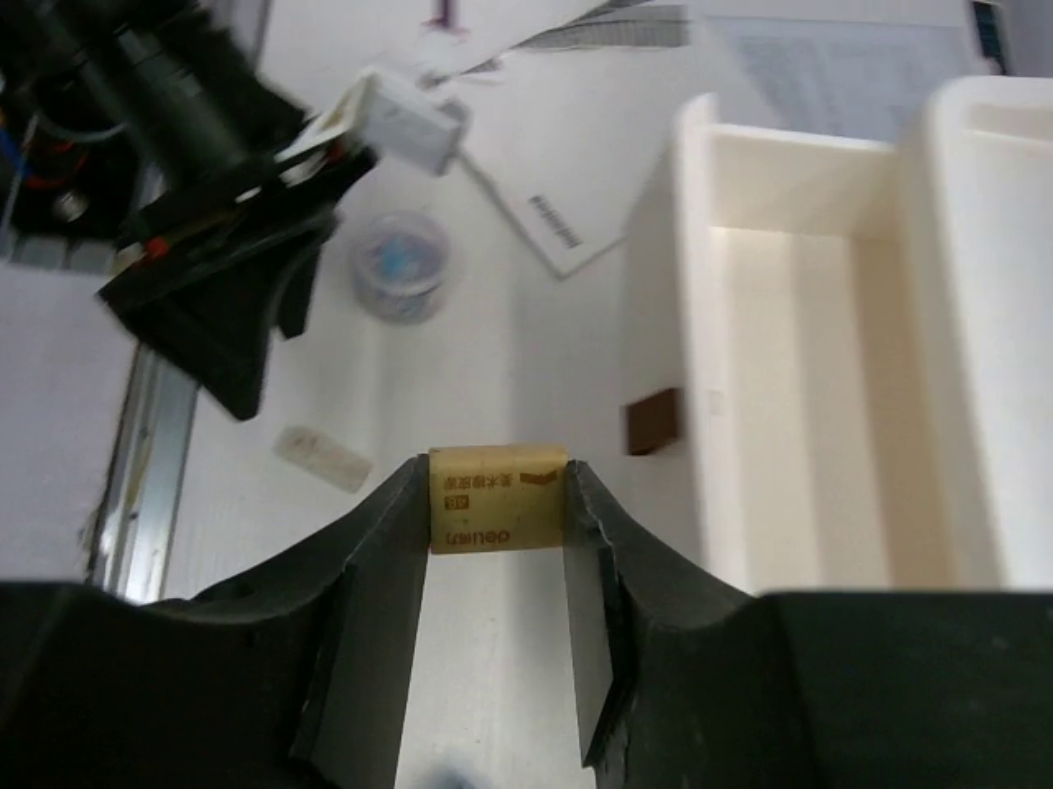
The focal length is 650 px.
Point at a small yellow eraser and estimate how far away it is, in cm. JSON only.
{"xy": [497, 507], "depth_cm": 14.6}
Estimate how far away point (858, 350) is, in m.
0.314
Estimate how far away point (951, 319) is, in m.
0.238
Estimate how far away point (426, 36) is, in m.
0.523
